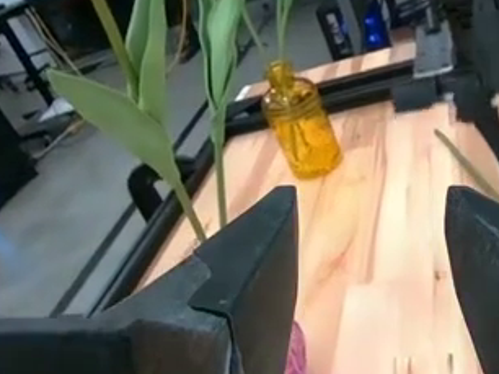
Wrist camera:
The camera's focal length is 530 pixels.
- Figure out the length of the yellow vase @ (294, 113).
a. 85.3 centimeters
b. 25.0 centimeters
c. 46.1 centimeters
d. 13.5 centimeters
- d
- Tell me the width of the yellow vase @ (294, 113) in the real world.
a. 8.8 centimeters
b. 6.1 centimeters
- b
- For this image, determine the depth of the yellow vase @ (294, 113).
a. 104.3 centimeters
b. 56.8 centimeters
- b
